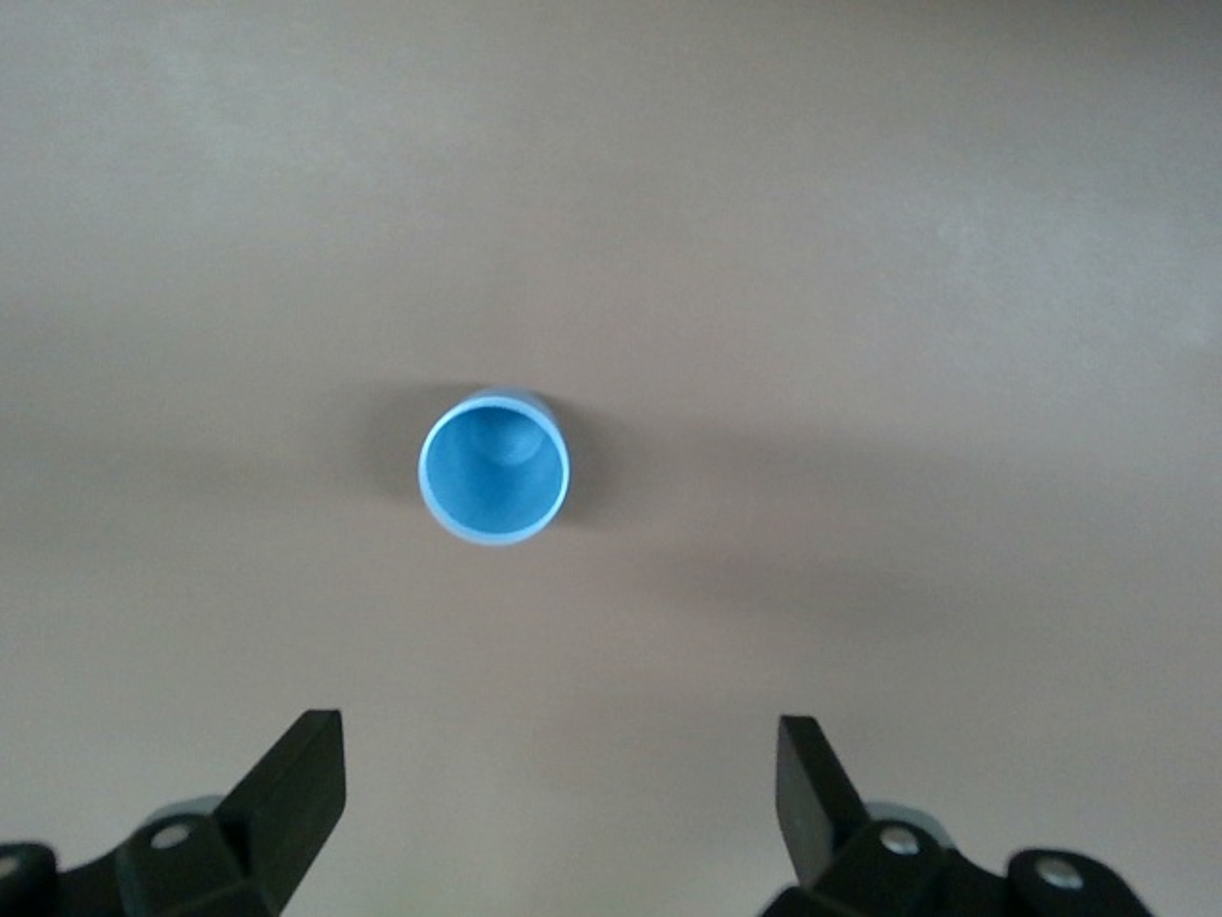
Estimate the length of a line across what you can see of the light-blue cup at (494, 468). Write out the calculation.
Actual size ≈ 8.8 cm
Opposite edges: (494, 390), (494, 543)
Apparent size = 543 - 390 = 153 px
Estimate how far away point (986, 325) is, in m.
0.48
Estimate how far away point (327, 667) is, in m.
0.52
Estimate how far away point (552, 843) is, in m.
0.58
